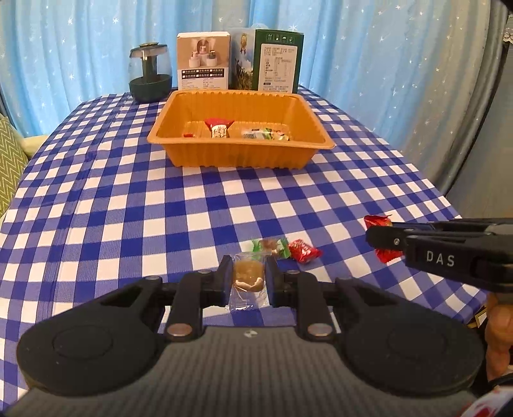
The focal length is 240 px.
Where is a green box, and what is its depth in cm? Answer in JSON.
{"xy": [264, 57], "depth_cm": 47.6}
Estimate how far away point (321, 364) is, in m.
0.05
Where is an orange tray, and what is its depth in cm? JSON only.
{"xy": [287, 113], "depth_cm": 47.9}
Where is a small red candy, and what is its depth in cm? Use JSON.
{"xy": [301, 251], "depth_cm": 24.5}
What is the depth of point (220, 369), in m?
0.05
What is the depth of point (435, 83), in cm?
77.8
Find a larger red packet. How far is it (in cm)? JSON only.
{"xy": [382, 255], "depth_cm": 18.3}
